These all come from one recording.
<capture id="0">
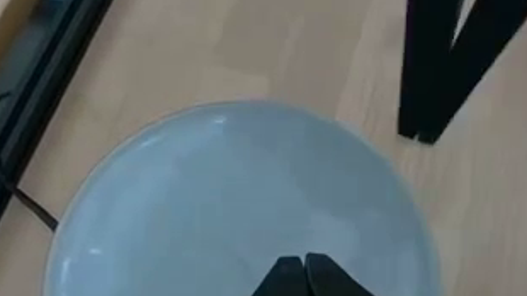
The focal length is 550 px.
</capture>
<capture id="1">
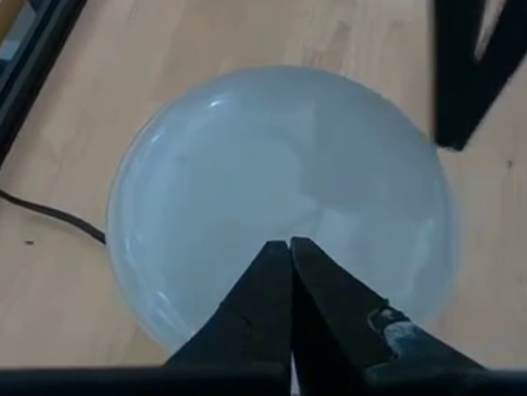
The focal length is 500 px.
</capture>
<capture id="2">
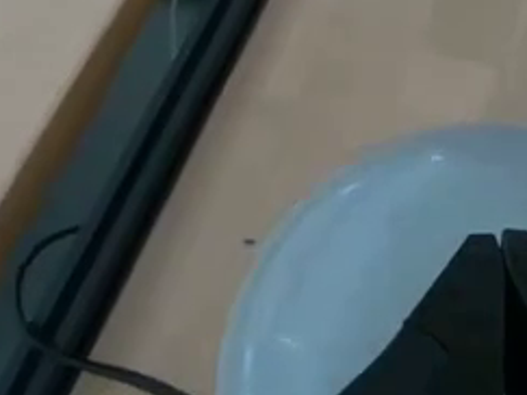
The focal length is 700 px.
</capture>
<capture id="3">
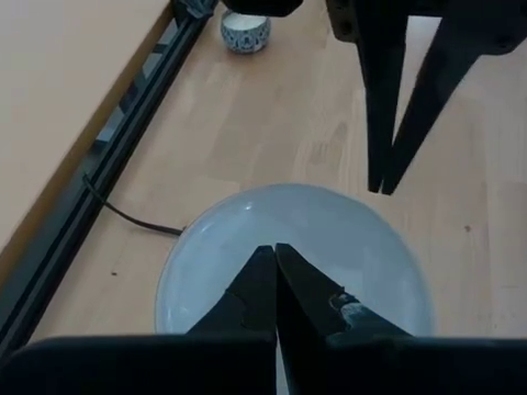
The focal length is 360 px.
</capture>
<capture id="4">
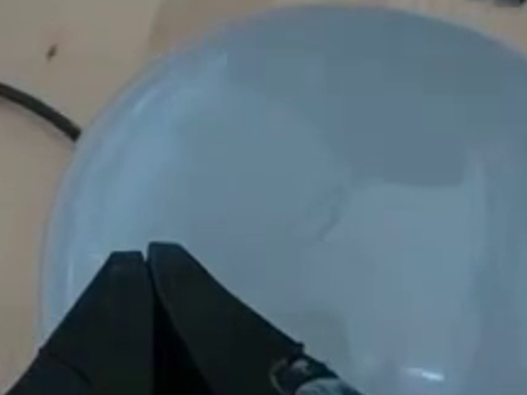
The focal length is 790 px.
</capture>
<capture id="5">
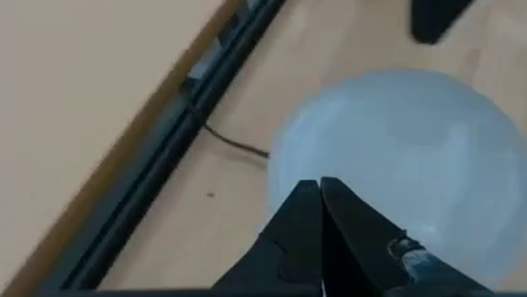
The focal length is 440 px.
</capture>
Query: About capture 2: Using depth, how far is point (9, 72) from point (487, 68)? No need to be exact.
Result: 0.25 m
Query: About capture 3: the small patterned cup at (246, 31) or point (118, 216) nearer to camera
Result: point (118, 216)
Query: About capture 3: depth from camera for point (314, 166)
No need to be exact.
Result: 0.36 m
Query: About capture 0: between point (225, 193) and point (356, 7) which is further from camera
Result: point (356, 7)
